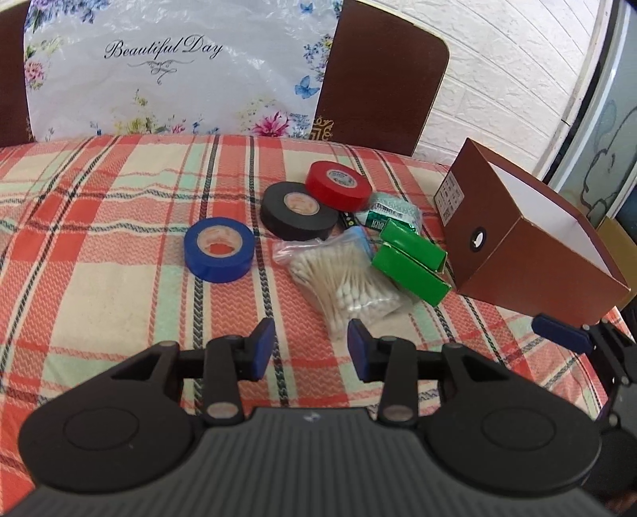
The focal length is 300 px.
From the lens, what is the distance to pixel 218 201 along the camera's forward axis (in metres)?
0.275

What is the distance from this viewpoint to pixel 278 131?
428 millimetres

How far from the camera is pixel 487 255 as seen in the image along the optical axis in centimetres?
23.9

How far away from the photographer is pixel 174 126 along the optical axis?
37.6cm

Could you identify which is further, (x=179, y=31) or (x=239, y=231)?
(x=179, y=31)

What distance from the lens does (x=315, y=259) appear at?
218 millimetres

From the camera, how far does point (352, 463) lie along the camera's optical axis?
44 millimetres

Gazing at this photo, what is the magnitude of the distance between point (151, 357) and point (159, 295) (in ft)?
0.403

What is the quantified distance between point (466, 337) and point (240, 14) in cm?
45.6

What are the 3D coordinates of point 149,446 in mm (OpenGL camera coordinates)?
(-33, -39, -45)

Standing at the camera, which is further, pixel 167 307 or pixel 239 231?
pixel 239 231

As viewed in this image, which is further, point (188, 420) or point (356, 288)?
point (356, 288)

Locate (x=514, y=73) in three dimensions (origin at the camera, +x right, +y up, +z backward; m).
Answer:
(0.437, 0.390, -0.429)

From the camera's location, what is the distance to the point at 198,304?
19.5 cm

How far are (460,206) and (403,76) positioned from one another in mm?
251

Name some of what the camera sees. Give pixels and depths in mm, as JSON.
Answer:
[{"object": "white brick wall", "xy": [510, 67], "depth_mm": 419}, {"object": "flowered plastic bag", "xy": [167, 67], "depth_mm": 309}, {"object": "blue tape roll", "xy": [219, 248], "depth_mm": 218}, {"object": "red tape roll", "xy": [338, 184], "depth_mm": 296}, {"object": "checked tablecloth", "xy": [99, 278], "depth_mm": 183}, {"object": "black tape roll", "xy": [298, 210], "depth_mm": 276}]

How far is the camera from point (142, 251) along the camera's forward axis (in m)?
0.212

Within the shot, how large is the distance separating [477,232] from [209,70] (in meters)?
0.388
